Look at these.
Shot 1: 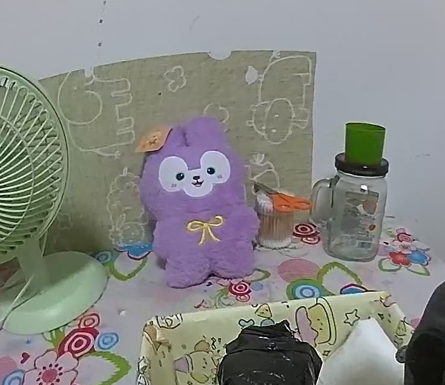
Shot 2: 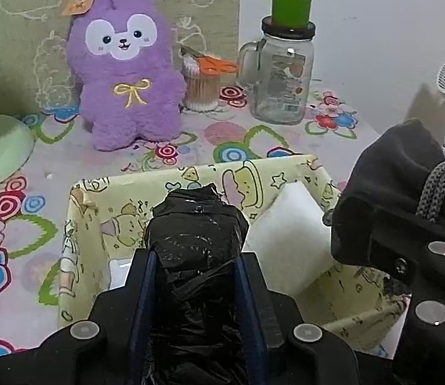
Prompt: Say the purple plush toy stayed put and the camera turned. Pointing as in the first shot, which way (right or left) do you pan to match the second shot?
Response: Right.

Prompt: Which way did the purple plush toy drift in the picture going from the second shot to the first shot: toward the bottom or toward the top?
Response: Toward the bottom.

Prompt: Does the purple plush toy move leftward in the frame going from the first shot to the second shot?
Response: Yes.

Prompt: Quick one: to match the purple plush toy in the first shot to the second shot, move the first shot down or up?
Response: Up.

